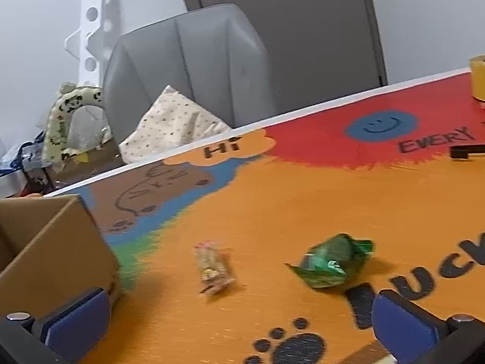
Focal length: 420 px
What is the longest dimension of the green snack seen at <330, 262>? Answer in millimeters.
58 mm
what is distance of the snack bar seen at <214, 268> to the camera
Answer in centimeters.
33.8 cm
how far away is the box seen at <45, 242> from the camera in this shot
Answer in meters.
0.280 m
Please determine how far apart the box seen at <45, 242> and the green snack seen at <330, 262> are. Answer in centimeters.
20.1 cm
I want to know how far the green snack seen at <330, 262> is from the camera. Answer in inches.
11.0 in
